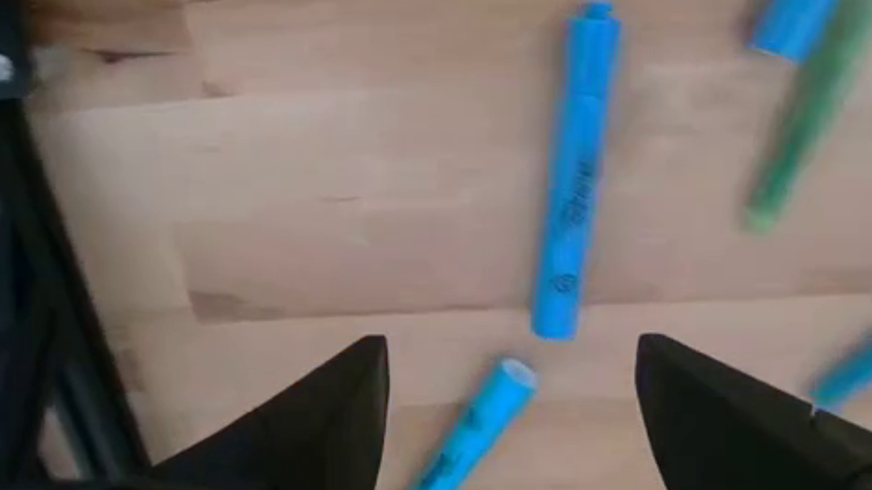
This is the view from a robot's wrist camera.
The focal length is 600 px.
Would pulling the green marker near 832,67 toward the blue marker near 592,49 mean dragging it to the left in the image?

Yes.

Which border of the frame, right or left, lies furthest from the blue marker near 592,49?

Left.

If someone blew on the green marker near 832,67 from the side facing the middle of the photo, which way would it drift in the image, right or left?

Right.

